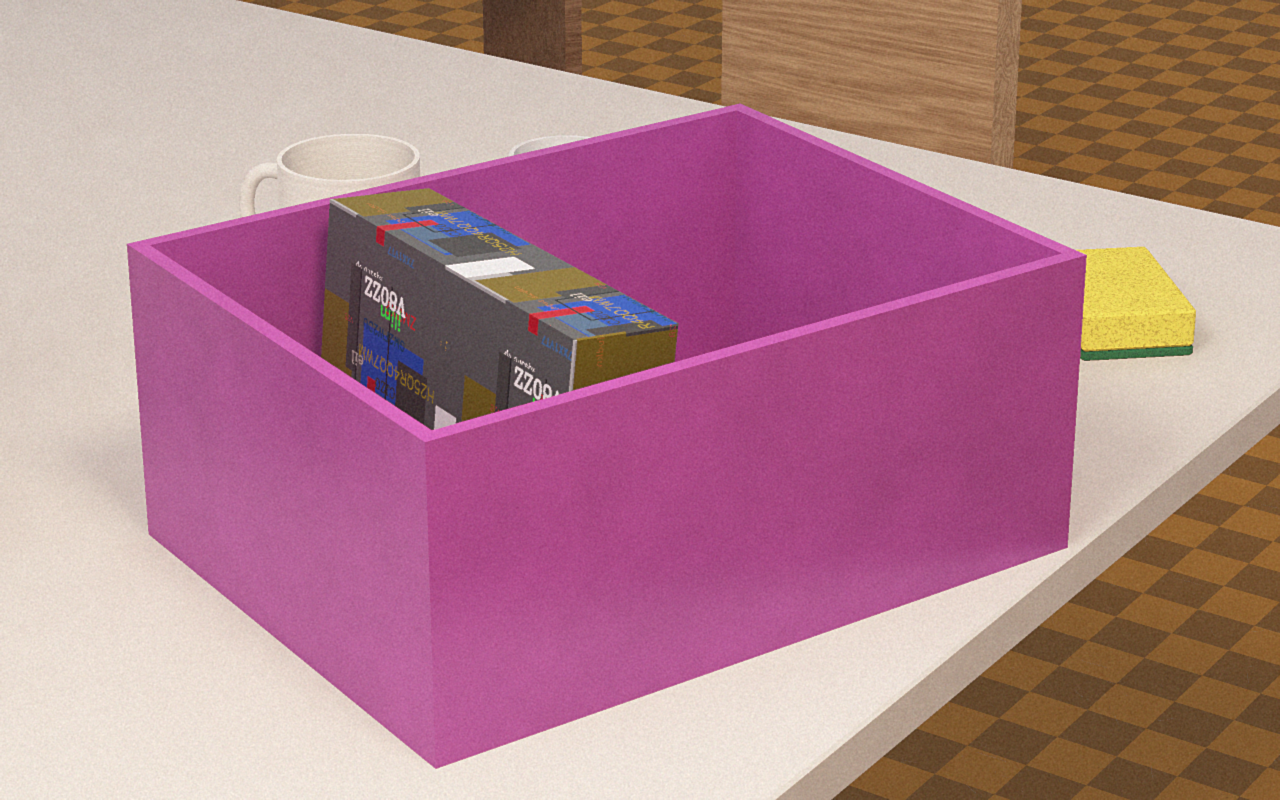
Looking at this photo, what's the depth of pixel (x=862, y=145)? Roughly is fine. Tell me briefly.
It's 2.2 meters away.
how far pixel (x=130, y=429) from pixel (x=624, y=603)
Roughly is fine. Tell me briefly.
About 0.4 meters.
Tell me if pixel (x=313, y=253) is beyond 3.9 meters from the camera.
no
does the sponge located at (x=1133, y=308) sit further than 2.4 meters away from the lens
no
What's the camera's distance to pixel (x=624, y=603)? Roughly is fine. Tell me briefly.
Pixel (x=624, y=603) sits about 1.4 meters away.
Please identify which of pixel (x=712, y=221) and pixel (x=186, y=748) is nearest the camera. Tell me briefly.
Pixel (x=186, y=748) is closest.
I'd like the distance from the camera to pixel (x=710, y=281). Roughly is fine. Tell me briefly.
1.8 meters, roughly.
From the camera's point of view, is pixel (x=130, y=429) more than 1 meter away?
yes
